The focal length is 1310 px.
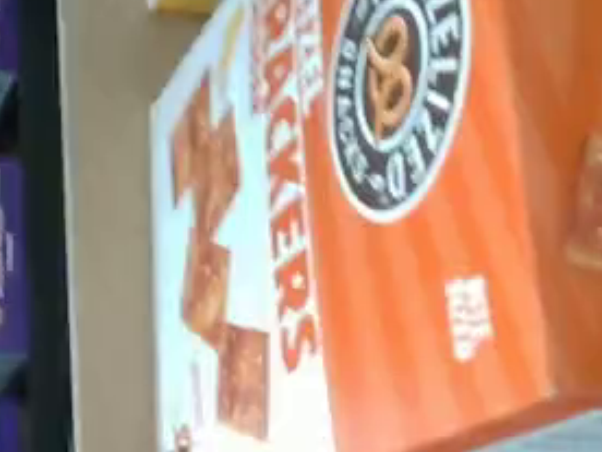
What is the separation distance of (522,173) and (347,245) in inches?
2.44

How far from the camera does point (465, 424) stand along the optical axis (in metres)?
0.22

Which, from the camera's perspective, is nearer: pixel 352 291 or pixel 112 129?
pixel 352 291

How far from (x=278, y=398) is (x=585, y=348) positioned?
0.11 metres

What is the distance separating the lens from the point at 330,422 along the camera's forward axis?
27.3cm

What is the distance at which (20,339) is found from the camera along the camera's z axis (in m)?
0.83

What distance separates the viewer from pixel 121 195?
0.41 m

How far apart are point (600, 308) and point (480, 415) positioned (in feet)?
0.09

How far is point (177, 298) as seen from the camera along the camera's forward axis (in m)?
0.38

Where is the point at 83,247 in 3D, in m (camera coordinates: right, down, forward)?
(-0.067, 0.007, 0.405)

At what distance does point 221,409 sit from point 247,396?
0.02 metres

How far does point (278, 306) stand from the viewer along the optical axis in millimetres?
302

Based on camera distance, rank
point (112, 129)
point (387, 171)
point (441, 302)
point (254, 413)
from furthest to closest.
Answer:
point (112, 129) → point (254, 413) → point (387, 171) → point (441, 302)

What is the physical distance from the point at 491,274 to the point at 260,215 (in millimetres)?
106

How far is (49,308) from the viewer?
0.43 meters

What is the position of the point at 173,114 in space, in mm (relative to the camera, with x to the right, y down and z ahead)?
(-39, -34, 398)

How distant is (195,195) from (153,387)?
0.07 meters

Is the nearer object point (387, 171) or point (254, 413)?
point (387, 171)

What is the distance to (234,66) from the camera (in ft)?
1.12

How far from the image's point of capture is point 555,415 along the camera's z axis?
212mm

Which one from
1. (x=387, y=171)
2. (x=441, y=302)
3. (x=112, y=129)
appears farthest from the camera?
(x=112, y=129)

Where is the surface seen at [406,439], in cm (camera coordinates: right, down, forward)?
(1.9, 3.9, 24.2)
